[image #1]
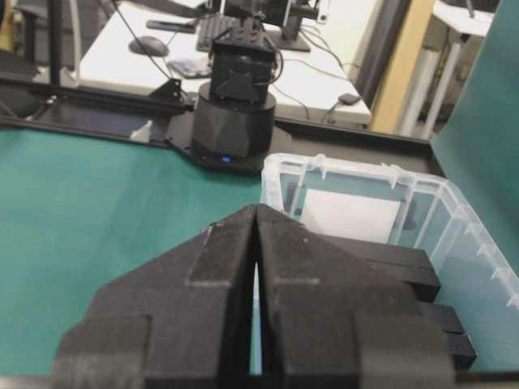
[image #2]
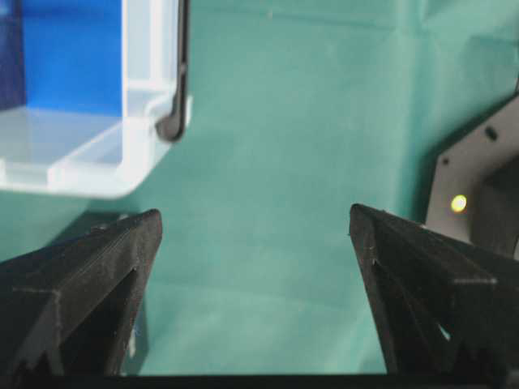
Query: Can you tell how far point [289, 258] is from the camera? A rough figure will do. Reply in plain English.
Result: It's about 47 centimetres away.
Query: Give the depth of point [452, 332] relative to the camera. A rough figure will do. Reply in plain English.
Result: The camera is 9 centimetres from point [452, 332].
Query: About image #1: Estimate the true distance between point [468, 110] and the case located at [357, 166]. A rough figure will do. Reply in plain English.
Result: Looks like 42 centimetres.
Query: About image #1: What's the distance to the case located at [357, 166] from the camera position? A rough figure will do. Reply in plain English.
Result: It's 50 centimetres away.
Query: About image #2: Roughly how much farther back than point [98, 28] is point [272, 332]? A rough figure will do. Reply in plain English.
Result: 9 centimetres farther.
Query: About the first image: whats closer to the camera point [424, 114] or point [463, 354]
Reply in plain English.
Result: Point [463, 354] is in front.
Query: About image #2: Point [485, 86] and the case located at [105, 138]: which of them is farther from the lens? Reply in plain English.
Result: The more distant is point [485, 86].
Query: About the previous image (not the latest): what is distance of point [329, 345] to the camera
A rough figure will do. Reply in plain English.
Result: It's roughly 8 centimetres from the lens.
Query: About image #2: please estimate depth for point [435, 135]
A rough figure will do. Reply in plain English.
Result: Point [435, 135] sits about 43 centimetres away.
